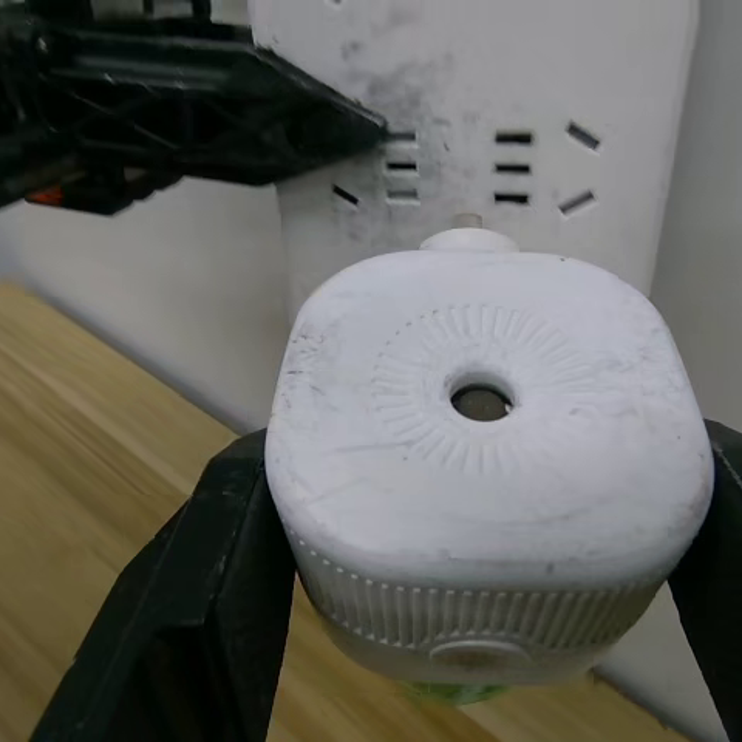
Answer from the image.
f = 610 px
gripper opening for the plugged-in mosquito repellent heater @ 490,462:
5.4 centimeters
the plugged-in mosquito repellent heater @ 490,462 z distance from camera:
7.0 centimeters
